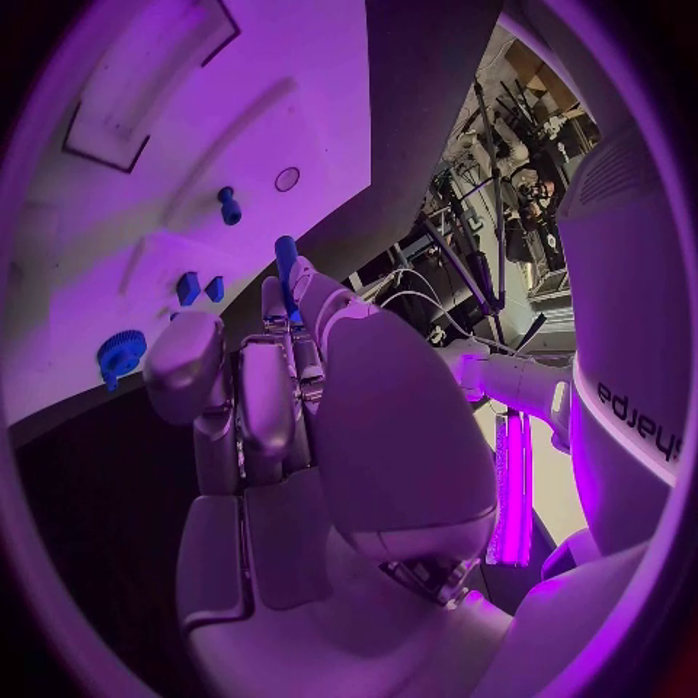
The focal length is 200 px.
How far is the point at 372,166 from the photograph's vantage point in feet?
0.63

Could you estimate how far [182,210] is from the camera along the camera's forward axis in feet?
0.31

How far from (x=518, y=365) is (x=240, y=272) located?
0.53 meters

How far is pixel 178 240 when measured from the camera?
0.365ft

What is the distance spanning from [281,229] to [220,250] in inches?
2.81

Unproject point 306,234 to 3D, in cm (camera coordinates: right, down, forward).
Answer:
(-5.3, -12.8, 25.5)

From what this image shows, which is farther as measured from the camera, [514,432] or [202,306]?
[514,432]

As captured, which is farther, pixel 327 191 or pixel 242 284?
pixel 242 284

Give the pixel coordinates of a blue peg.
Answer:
(284, 255)

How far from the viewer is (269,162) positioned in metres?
0.11

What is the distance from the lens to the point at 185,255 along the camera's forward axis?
128mm

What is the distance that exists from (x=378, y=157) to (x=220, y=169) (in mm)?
174

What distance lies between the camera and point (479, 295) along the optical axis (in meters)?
0.55

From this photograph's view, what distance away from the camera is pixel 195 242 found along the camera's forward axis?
12.6cm

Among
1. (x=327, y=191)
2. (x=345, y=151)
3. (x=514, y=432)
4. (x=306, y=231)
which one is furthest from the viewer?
(x=514, y=432)

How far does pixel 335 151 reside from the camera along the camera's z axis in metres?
0.14

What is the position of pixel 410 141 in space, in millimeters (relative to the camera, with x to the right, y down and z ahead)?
(82, -200, 177)

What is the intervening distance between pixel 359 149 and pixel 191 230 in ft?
0.54
